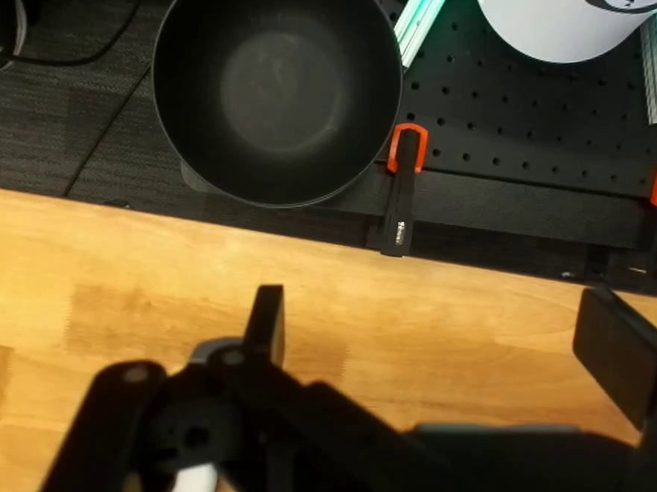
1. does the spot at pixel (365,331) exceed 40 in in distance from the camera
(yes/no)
No
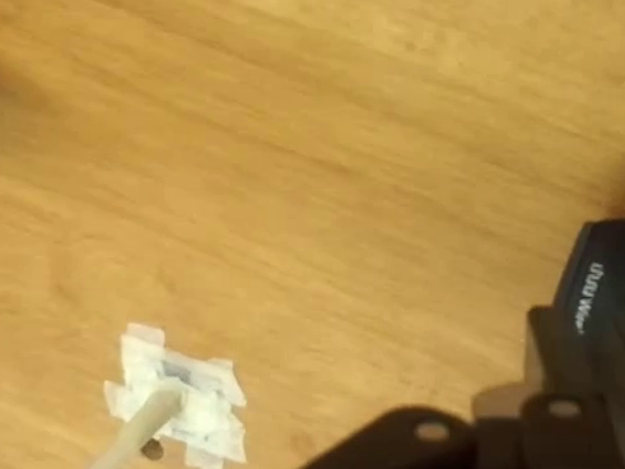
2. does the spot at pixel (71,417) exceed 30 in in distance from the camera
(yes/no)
No
